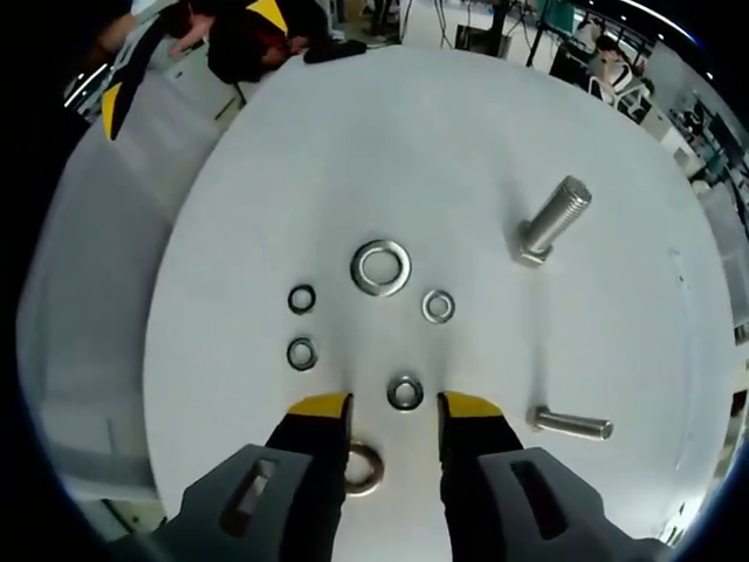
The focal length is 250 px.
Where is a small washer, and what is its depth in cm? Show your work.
Position in the image: (406, 392)
Edge pixels: (387, 392), (423, 392)
Span in the image = 423 - 387 = 36 px
True span ≈ 1.9 cm
Depth = focal length * true span / span in the image = 250 * 1.9 / 36 = 13.2 cm
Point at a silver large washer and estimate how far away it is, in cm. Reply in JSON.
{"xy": [380, 267], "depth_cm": 15.0}
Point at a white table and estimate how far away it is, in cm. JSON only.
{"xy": [386, 141], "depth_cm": 19.0}
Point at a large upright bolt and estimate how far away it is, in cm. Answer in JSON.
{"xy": [550, 224], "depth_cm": 11.4}
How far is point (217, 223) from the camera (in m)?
0.17
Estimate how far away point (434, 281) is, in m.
0.15
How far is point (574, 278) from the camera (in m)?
0.14
